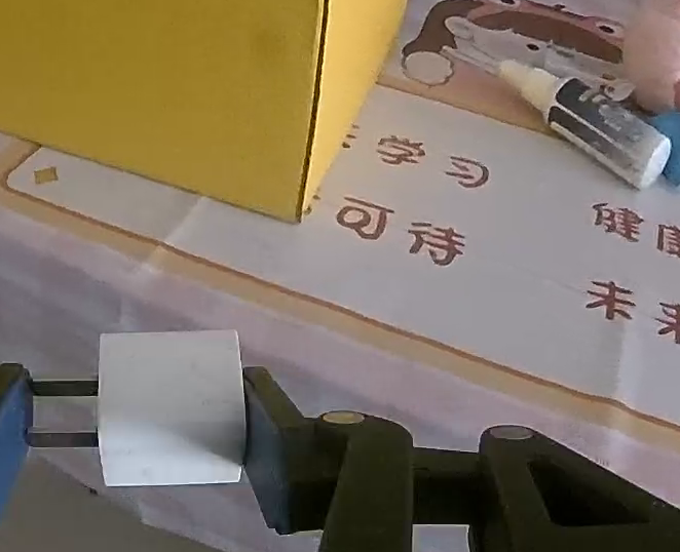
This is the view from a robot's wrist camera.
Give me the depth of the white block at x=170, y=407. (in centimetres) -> Around 12.9 centimetres.
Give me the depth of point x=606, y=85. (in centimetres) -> Around 49.0 centimetres.
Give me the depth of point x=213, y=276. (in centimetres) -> Around 31.7 centimetres.
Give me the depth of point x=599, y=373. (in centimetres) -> Around 31.2 centimetres.
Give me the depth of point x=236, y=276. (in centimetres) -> Around 31.9 centimetres.
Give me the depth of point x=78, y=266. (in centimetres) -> Around 30.8 centimetres.
